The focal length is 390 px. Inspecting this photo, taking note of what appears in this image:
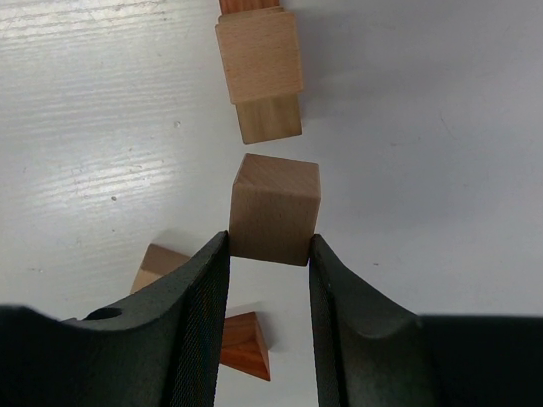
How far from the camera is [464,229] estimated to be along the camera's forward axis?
0.28m

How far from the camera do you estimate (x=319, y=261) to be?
0.11m

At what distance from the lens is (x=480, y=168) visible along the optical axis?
0.26 metres

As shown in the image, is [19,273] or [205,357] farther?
[19,273]

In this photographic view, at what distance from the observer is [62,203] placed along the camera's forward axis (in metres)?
0.25

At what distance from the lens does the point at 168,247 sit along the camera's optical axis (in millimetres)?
265

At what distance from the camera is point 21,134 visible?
227 mm

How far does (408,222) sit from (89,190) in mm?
210

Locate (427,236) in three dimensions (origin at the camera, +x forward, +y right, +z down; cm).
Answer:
(27.6, 11.2, 2.4)

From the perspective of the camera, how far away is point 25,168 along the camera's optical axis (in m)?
0.24

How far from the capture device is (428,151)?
0.25 metres

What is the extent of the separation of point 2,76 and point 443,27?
0.809 feet

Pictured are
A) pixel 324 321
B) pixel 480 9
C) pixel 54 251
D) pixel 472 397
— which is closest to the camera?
pixel 472 397

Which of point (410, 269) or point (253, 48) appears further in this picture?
point (410, 269)

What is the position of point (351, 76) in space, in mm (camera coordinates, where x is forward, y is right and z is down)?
(225, 47, -74)

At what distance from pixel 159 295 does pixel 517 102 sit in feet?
0.82

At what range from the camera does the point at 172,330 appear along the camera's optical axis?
0.07 metres

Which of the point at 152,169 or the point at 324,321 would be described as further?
the point at 152,169

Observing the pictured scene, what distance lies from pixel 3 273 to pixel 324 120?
233 millimetres

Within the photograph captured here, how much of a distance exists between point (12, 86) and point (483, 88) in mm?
274

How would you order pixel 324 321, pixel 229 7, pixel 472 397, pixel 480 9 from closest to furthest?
1. pixel 472 397
2. pixel 324 321
3. pixel 229 7
4. pixel 480 9

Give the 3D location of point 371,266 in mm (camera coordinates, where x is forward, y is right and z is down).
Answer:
(283, 73, 46)

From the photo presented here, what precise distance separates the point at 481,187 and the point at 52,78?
0.28 m
